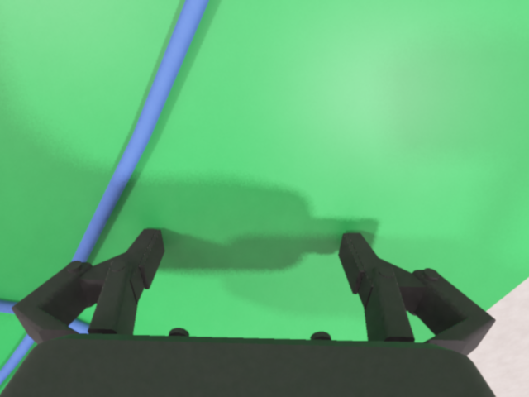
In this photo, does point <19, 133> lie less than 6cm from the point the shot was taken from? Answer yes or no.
No.
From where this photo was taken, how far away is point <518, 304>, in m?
1.446m.
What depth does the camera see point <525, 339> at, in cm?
160.4cm.
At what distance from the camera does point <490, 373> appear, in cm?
177.6cm.
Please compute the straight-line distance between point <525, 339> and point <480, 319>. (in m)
2.148m.
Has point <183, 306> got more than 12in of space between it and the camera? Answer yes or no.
No.
